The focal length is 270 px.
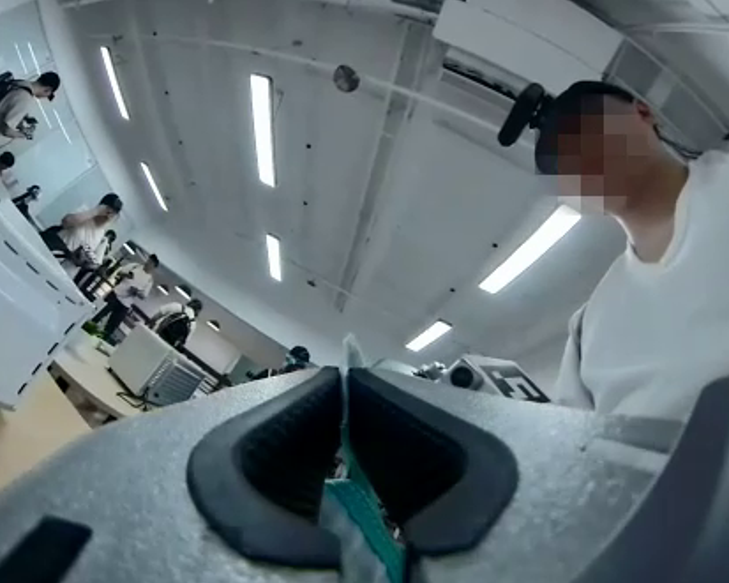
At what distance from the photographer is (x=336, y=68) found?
58.12 inches

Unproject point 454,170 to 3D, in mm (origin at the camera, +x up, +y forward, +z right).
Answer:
(1173, 2417, 920)

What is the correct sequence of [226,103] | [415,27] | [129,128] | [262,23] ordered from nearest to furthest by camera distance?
[415,27], [262,23], [226,103], [129,128]

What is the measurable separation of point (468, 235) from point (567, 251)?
3.634ft

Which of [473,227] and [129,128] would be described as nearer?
[473,227]

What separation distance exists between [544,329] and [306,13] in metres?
4.91

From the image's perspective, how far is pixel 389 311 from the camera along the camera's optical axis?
5032mm

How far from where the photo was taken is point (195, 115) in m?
3.25

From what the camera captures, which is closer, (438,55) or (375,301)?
(438,55)

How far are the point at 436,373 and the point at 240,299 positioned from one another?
5657mm

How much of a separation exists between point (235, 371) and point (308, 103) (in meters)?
4.94

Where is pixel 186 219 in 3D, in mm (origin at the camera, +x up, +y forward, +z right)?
(1548, 5321, -4193)

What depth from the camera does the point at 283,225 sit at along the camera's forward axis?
452.7cm

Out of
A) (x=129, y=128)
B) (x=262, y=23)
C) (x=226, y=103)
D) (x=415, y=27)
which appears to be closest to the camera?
(x=415, y=27)

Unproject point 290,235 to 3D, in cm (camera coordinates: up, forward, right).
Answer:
(100.3, 469.4, -136.3)

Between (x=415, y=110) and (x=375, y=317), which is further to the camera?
(x=375, y=317)

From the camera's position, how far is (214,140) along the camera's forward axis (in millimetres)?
3559

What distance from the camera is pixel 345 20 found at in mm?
1640

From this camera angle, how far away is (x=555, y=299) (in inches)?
122.15

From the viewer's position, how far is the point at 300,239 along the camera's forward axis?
464.1 cm

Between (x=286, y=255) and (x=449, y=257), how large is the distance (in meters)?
3.28

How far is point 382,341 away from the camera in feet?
19.19

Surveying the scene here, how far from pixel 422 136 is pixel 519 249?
136.8cm
